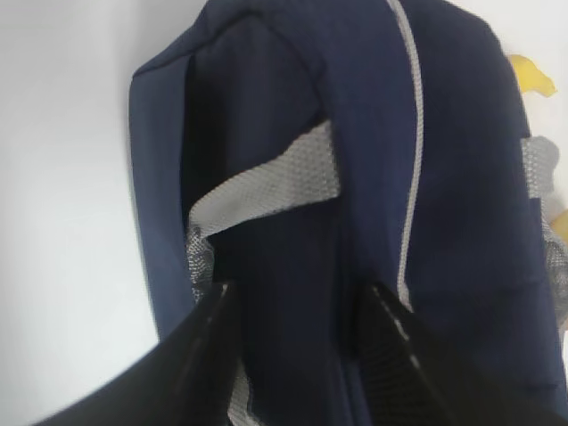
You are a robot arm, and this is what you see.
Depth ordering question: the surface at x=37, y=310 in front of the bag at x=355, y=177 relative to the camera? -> no
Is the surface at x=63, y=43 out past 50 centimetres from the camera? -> no
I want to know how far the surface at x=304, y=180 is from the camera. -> Roughly 11.0 centimetres from the viewpoint.
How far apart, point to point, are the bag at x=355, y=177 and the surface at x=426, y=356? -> 4.3 centimetres
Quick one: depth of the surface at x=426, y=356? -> About 8.6 centimetres from the camera.
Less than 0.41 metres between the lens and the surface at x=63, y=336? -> yes
